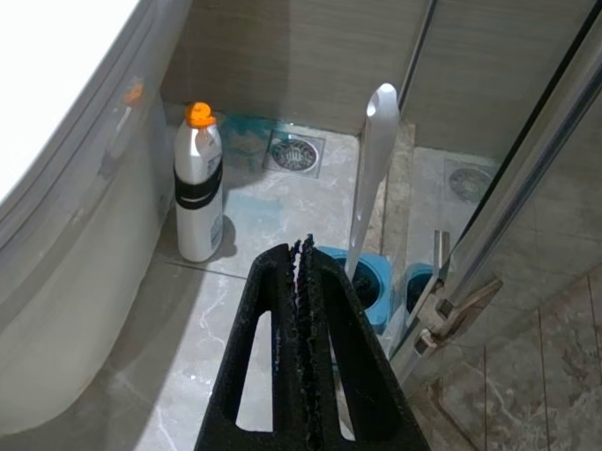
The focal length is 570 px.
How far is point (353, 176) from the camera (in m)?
0.953
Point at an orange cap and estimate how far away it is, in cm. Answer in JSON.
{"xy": [197, 112], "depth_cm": 63.2}
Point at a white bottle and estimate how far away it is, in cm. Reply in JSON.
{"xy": [197, 151], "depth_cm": 65.1}
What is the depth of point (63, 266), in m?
0.564
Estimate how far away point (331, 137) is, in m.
0.992
